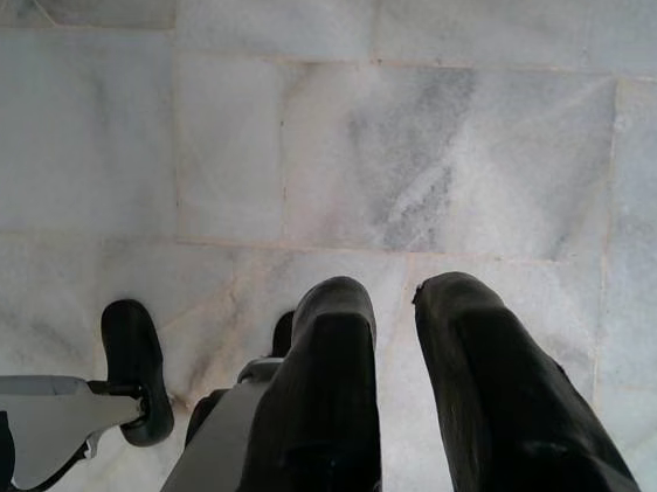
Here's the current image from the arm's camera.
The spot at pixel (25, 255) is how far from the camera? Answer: Looks like 65.7 cm.
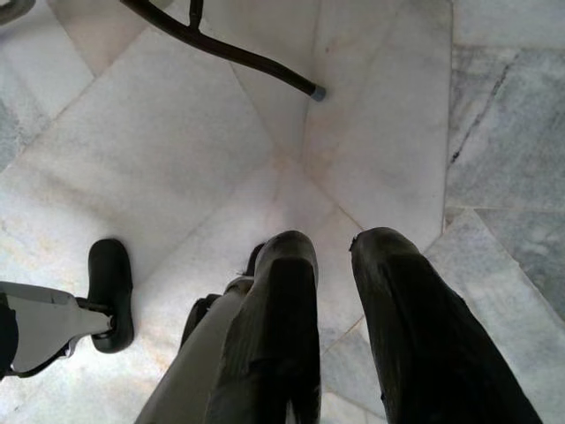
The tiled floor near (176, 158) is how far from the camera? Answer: Looks like 62.9 cm.
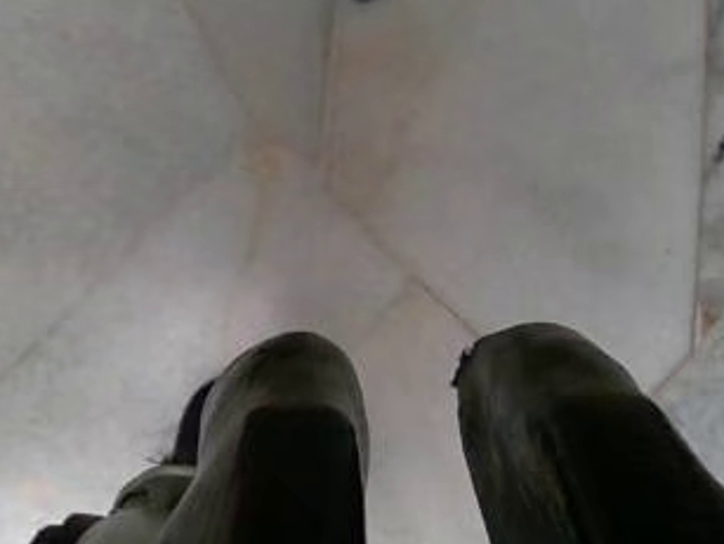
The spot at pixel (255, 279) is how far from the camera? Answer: Looks like 62.8 cm.
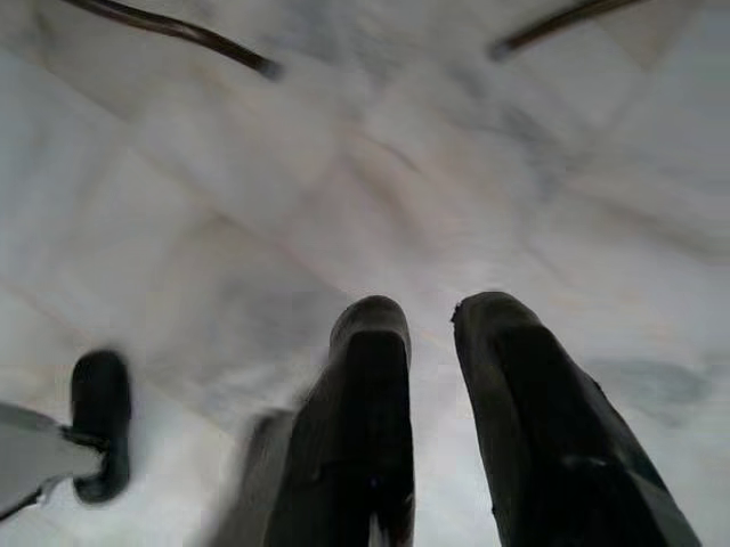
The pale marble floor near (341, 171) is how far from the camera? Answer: Looks like 66.5 cm.
